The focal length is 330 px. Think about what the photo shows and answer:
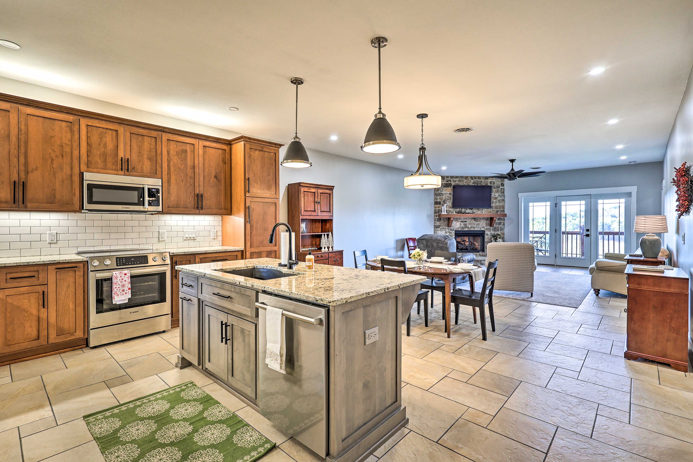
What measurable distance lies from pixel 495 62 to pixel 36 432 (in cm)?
443

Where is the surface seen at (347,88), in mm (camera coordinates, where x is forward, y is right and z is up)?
(3578, 11, 1533)

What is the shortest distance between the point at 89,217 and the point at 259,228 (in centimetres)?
201

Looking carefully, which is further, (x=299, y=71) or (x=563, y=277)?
(x=563, y=277)

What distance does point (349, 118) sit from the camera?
459 cm

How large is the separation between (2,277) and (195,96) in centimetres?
253

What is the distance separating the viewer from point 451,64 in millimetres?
3076

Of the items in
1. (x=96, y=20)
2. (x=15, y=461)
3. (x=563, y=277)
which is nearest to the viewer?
(x=15, y=461)

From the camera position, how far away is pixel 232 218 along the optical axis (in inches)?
196

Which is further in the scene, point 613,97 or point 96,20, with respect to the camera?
point 613,97

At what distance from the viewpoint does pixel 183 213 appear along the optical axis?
14.7ft

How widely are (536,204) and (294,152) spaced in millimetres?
9036

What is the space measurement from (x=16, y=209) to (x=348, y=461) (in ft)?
12.6

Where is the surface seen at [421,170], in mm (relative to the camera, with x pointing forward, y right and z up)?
(5027, 1136, 921)

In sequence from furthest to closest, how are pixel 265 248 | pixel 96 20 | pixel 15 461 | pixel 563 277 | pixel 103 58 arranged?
pixel 563 277, pixel 265 248, pixel 103 58, pixel 96 20, pixel 15 461

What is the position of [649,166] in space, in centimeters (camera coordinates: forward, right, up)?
(813, 740, 157)

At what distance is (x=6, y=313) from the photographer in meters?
3.01

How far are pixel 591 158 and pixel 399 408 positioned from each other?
8.02 metres

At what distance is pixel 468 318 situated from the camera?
456cm

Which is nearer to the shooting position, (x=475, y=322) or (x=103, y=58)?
(x=103, y=58)

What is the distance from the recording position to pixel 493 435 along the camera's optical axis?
6.63 ft

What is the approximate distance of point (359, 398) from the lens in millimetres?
1839

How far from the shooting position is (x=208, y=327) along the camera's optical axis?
2633 mm
